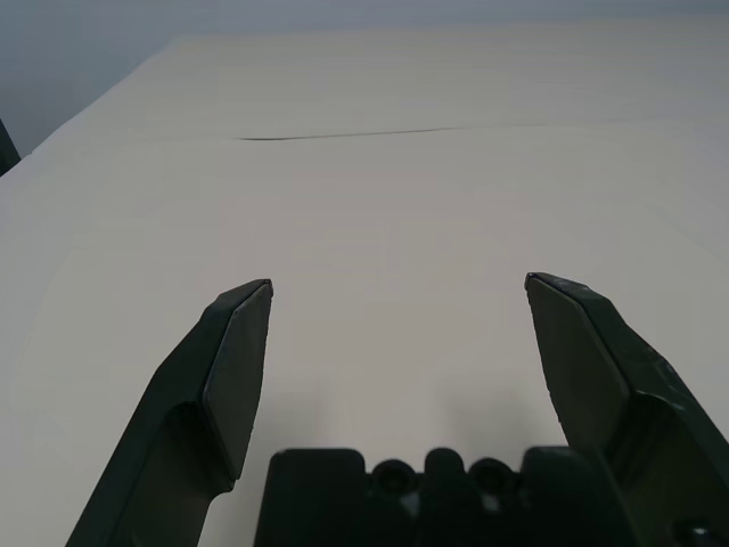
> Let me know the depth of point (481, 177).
Approximately 312 millimetres.
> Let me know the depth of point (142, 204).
Approximately 280 millimetres.
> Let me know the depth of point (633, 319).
Approximately 199 millimetres.
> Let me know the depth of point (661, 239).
Approximately 250 millimetres.
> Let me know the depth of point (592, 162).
Approximately 332 millimetres.
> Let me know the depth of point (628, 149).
Approximately 348 millimetres.
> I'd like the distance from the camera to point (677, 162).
About 329 millimetres.
